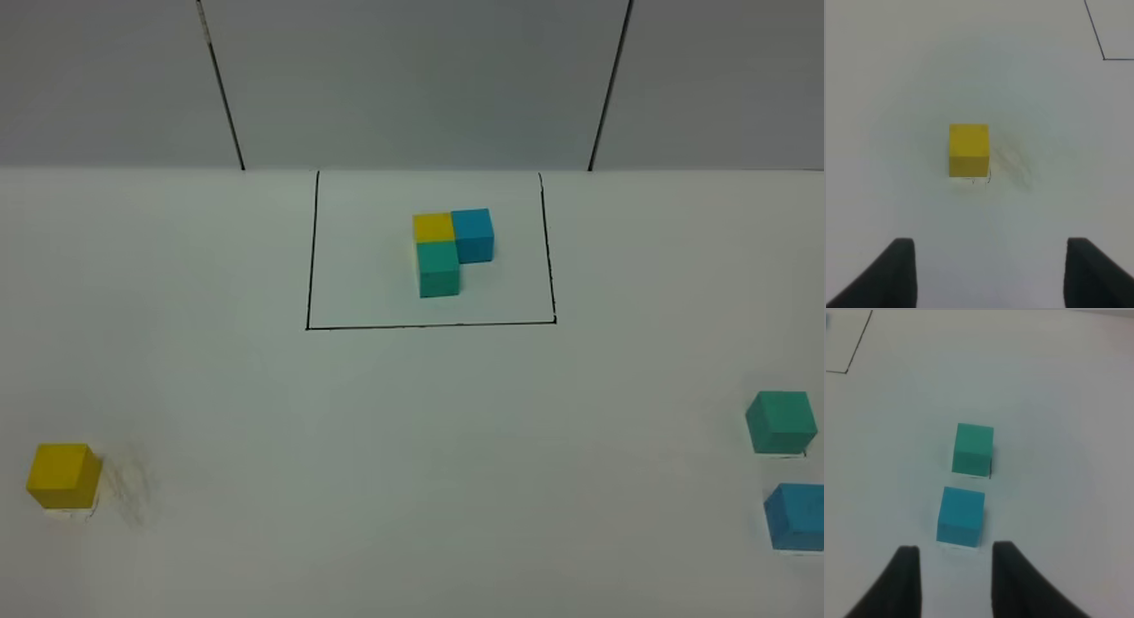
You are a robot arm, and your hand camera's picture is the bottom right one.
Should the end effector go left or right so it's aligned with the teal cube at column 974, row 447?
The side of the gripper that the teal cube at column 974, row 447 is on is the right.
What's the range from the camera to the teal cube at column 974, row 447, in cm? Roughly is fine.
Measured from the camera, the teal cube at column 974, row 447 is 42cm away.
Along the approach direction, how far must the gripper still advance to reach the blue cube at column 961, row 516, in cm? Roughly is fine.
Counting only the direction the gripper points, the blue cube at column 961, row 516 is ahead of the jaw tips by 22cm.
